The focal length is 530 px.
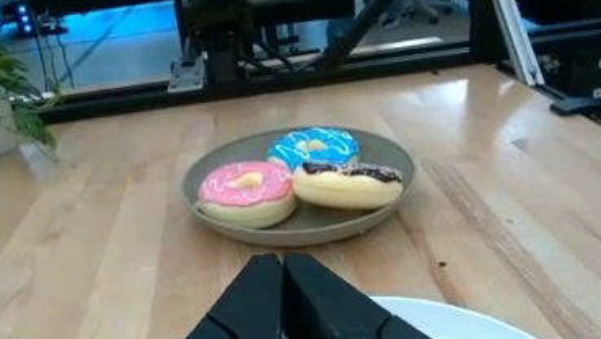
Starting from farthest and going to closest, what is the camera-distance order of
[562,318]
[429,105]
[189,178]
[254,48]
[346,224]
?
1. [254,48]
2. [429,105]
3. [189,178]
4. [346,224]
5. [562,318]

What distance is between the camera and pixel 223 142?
1.947 ft

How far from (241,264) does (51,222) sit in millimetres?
201

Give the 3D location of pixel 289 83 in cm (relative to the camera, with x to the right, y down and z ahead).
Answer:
(-1.8, -11.9, 73.9)

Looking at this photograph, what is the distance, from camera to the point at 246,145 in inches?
20.33

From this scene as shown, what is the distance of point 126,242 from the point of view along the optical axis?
1.376 ft

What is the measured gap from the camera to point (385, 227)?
16.45 inches

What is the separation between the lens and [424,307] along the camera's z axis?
307 millimetres

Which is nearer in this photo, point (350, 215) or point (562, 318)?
point (562, 318)

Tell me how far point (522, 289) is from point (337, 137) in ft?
0.683

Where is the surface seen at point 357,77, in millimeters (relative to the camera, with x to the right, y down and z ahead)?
(76, -127, 751)

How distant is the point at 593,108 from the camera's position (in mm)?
585

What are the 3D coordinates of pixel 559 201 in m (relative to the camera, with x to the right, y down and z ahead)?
(0.198, 0.025, 0.439)

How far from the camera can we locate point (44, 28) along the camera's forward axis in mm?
1145

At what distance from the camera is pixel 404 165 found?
45.3 centimetres

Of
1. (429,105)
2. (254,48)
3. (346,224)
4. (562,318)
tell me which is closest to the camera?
(562,318)

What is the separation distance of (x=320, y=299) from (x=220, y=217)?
332mm

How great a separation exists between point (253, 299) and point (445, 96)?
0.617 metres

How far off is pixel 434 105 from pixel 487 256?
0.297 m

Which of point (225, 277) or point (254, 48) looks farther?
point (254, 48)

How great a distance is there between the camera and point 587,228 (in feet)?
1.336

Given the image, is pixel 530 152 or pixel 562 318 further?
pixel 530 152

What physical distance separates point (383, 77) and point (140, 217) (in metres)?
0.425
